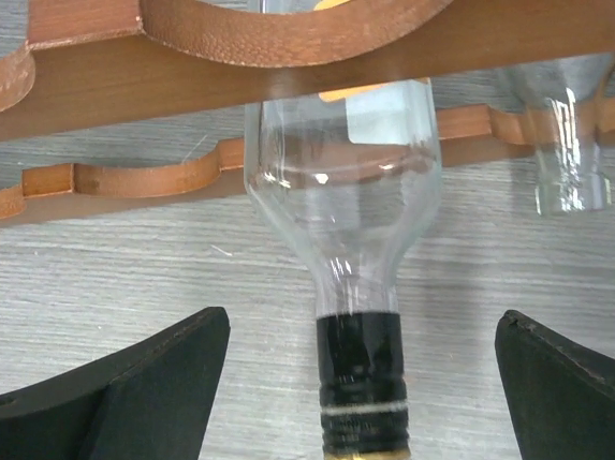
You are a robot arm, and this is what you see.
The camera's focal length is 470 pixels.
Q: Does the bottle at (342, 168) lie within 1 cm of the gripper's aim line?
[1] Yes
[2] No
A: 2
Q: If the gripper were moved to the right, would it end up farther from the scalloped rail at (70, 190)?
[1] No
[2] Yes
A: 2
